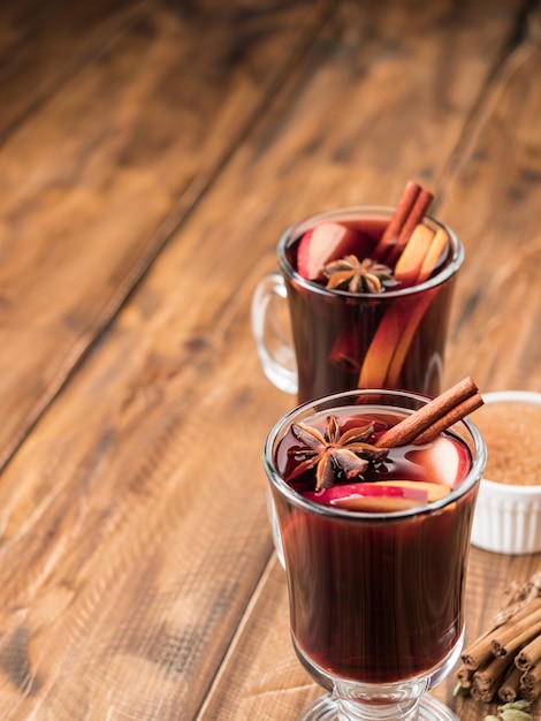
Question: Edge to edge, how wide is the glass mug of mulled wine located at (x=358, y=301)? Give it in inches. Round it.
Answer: 4

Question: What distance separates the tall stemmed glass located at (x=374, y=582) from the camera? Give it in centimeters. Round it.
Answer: 63

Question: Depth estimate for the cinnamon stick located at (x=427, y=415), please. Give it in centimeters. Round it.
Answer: 64

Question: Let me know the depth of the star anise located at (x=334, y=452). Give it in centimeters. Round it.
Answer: 64

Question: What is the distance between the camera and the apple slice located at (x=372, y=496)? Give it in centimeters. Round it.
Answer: 62

